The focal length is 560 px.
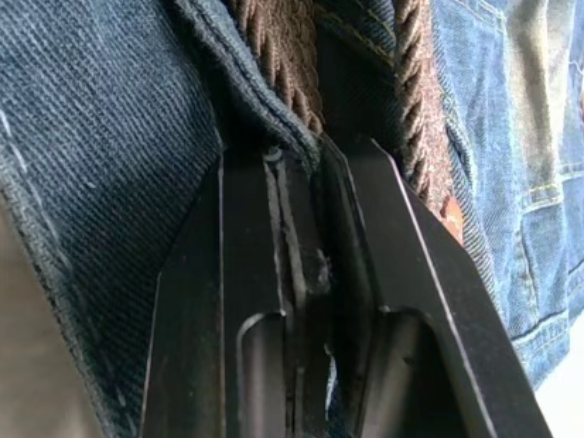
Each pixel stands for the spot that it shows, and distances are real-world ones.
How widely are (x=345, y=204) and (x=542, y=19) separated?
221mm

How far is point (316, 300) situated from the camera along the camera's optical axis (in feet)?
0.217

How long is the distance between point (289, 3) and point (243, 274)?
0.184ft

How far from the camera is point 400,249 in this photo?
0.066 metres

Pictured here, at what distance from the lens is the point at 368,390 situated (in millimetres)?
66

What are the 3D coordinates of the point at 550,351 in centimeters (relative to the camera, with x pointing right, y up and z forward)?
(13.2, -6.7, 30.2)

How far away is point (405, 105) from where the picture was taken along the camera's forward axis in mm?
97

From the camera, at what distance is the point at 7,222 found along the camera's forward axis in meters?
0.080

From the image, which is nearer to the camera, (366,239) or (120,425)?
(366,239)

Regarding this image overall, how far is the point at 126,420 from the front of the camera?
0.285ft

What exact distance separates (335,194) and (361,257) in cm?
1.5

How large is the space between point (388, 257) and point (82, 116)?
4.7cm

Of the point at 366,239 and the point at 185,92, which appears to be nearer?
the point at 366,239

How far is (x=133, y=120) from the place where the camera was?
83 mm

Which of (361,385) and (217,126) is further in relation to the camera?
(217,126)

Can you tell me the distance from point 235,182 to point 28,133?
0.030m

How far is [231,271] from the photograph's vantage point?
63 mm

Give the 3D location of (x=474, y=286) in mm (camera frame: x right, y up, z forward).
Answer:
(21, -8, 66)

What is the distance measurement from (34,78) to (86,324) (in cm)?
3.6

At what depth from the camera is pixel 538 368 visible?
0.282 metres

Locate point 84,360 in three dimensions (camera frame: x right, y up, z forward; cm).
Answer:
(-3.1, -2.1, 8.3)
